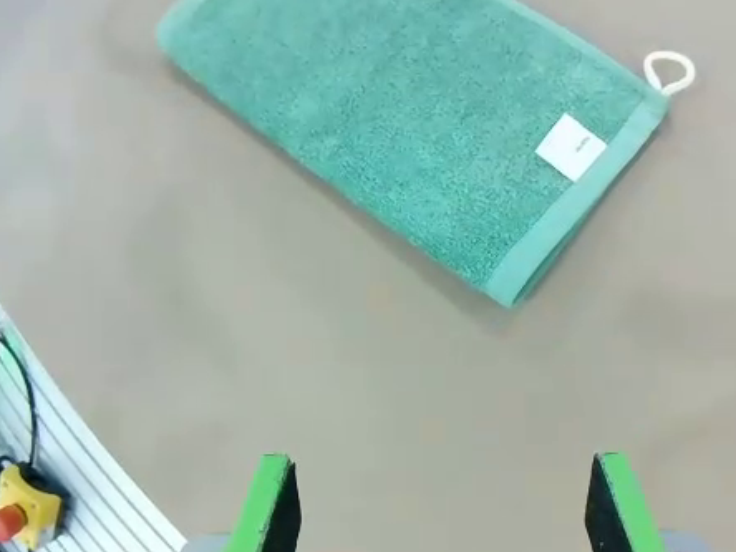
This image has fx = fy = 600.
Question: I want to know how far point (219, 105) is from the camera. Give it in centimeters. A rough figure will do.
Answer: 44 cm.

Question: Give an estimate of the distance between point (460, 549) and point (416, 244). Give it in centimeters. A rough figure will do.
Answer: 20 cm.

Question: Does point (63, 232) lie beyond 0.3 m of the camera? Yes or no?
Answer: Yes.

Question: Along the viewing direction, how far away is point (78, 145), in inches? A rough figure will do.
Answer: 19 in.

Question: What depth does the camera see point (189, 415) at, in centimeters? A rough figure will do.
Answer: 43 cm.

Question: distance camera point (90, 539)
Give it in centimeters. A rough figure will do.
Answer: 63 cm.

